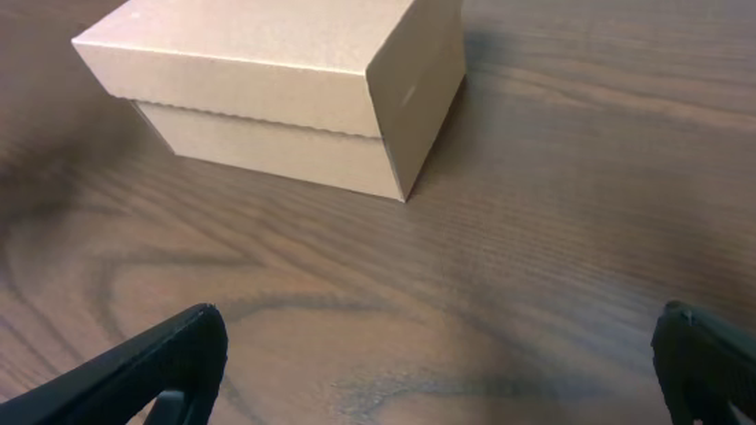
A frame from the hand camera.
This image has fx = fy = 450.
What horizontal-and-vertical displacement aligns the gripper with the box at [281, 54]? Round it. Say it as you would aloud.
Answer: Left three inches / up one inch
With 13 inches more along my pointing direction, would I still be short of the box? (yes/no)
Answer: No
